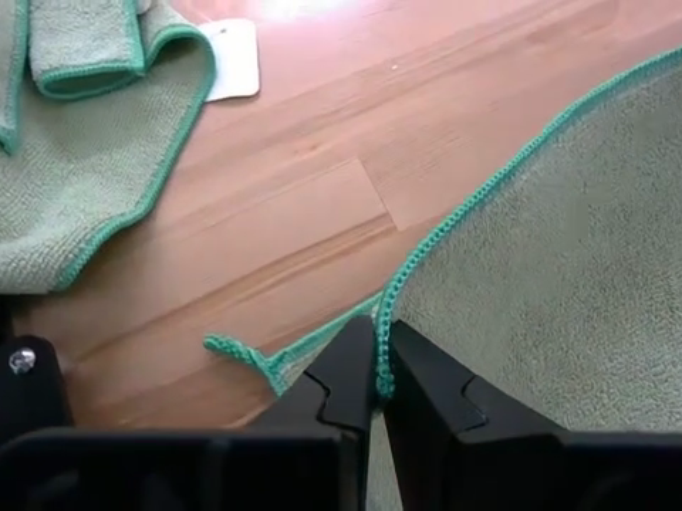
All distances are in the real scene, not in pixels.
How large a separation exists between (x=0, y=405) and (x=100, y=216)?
0.260ft

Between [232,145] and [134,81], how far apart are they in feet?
0.199

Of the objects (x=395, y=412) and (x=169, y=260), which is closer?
(x=395, y=412)

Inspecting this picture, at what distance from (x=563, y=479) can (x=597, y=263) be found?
0.188 m

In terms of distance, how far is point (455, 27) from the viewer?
245mm

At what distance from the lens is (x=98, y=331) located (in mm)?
199

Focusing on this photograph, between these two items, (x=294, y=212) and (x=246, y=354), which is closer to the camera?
(x=246, y=354)

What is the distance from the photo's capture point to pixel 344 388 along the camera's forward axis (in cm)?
6.8

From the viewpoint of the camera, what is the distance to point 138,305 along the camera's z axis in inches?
7.96

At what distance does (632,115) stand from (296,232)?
173mm

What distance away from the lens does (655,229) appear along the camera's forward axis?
20.3cm

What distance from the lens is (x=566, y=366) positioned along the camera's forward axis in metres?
0.186

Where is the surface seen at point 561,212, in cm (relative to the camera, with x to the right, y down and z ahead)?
(9.9, -1.9, 20.6)

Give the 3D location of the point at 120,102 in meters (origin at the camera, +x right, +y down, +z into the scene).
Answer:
(-0.108, -0.075, 0.225)

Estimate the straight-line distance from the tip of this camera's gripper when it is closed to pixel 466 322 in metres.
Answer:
0.091

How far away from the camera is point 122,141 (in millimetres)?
214

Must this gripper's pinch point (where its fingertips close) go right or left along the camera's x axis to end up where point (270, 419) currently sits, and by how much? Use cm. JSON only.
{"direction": "left", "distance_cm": 2.0}

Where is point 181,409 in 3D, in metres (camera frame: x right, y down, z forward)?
(-0.066, 0.063, 0.188)

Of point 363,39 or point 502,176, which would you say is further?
point 363,39

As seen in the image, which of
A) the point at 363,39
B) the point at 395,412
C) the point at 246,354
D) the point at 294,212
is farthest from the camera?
the point at 363,39

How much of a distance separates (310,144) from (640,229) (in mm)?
156

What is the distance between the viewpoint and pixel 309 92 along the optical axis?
0.234 metres

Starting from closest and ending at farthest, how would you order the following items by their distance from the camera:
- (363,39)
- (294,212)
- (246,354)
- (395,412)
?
1. (395,412)
2. (246,354)
3. (294,212)
4. (363,39)

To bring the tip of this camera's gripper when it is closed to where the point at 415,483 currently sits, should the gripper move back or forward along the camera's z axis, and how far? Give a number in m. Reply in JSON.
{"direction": "back", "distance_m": 0.034}

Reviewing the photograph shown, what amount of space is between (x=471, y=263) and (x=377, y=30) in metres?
0.138

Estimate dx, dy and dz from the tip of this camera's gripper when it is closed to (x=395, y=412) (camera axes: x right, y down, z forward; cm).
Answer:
(0.0, 0.9, -2.4)

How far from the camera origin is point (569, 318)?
0.628 ft
